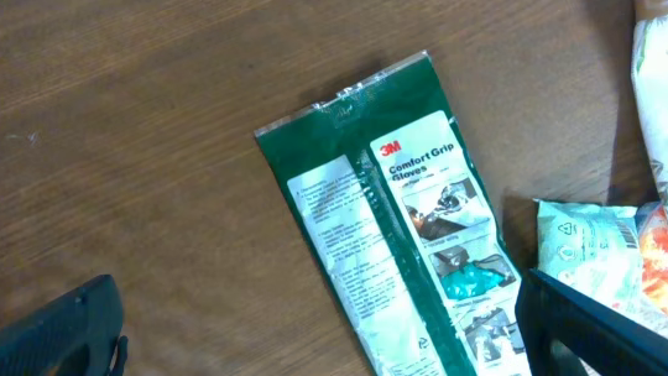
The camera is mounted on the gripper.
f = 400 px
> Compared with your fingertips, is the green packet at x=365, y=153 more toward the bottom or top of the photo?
Top
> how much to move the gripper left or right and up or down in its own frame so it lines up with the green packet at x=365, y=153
3.3 centimeters to the right, then 6.2 centimeters down
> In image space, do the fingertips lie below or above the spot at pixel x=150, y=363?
Above
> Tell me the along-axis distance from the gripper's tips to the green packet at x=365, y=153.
Roughly 20.2 centimeters
